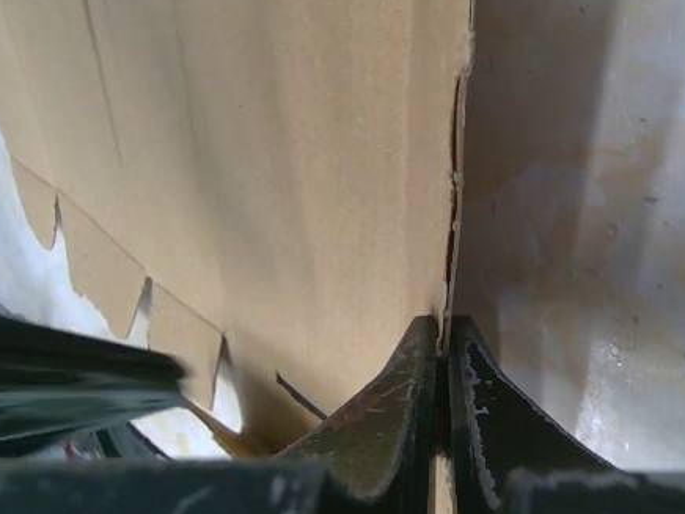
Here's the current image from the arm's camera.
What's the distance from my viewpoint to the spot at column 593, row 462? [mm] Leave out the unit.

73

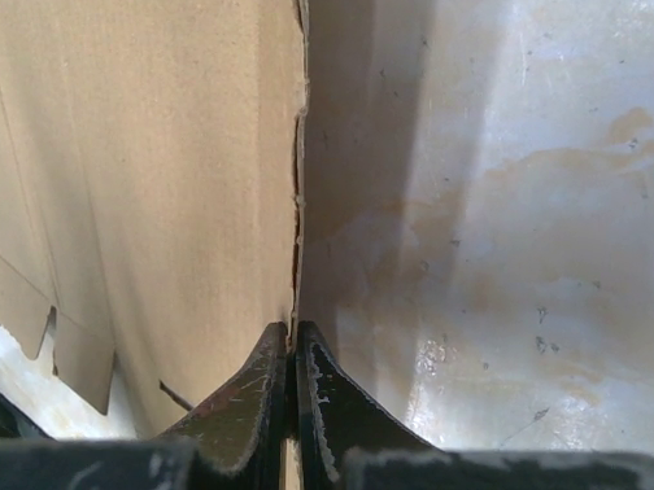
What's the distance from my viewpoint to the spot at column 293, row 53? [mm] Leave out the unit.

126

